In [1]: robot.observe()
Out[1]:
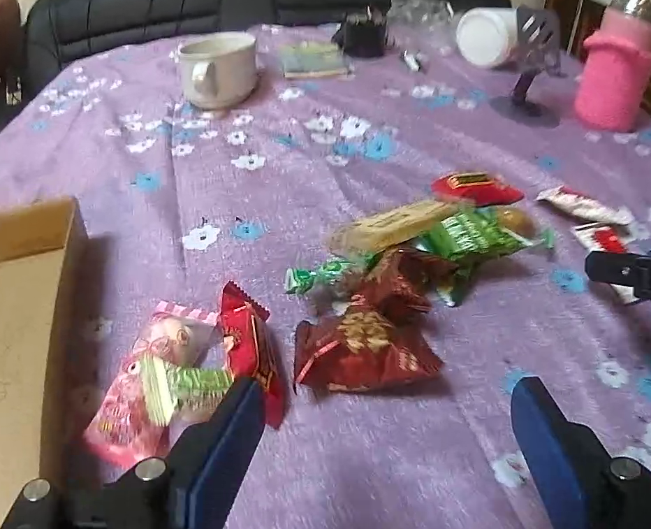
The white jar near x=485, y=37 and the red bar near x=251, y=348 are 50.6 cm apart.
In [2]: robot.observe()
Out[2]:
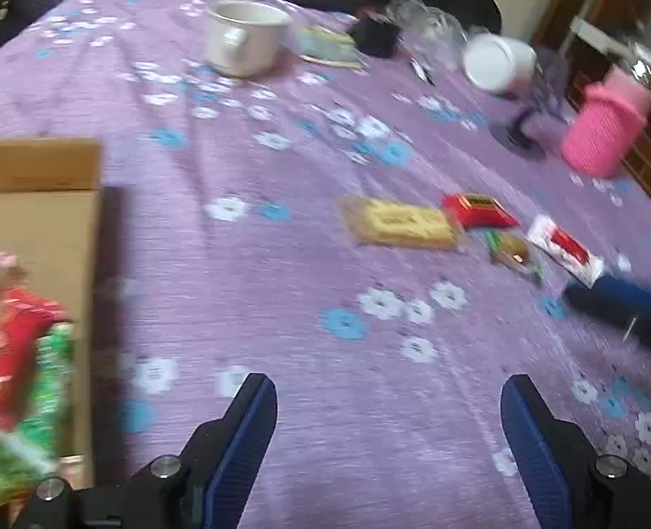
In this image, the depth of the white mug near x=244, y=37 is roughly 35.5 cm.
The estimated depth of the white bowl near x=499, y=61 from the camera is 51.0 cm.
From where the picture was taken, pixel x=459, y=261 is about 29.4 cm away.
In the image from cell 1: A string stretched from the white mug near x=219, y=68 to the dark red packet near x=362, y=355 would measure 32.5 cm.
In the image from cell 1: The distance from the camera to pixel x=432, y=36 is 52.5 cm.
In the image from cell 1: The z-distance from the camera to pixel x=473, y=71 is 50.4 cm.
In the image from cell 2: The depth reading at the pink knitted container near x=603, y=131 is 41.7 cm.
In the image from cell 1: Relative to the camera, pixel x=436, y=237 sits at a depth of 23.4 cm.
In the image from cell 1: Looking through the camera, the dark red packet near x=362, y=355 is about 18.0 cm away.
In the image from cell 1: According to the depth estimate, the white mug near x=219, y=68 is 37.9 cm from the camera.
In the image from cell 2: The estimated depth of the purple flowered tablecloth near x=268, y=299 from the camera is 23.5 cm.
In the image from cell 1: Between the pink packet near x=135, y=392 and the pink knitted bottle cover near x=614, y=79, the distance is 50.1 cm.
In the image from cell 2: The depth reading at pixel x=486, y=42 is 51.3 cm.
